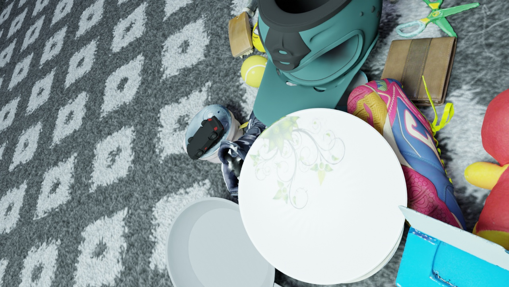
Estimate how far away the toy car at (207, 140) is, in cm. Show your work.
Opposite edges: (187, 154), (220, 121)
Real size ≈ 8.7 cm
Apparent size = √((220 - 187)² + (154 - 121)²) = 47 px
Focal length ≈ 360 px
Depth = focal length × real size / apparent size = 360 × 8.7 / 47 = 66.6 cm
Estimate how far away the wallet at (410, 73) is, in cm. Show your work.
Opposite edges: (382, 70), (451, 70)
Real size ≈ 10.8 cm
Apparent size = 451 - 382 = 69 px
Depth = focal length × real size / apparent size = 360 × 10.8 / 69 = 56.3 cm
